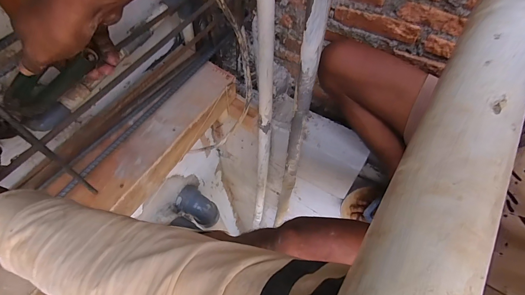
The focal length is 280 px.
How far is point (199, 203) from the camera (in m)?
0.999
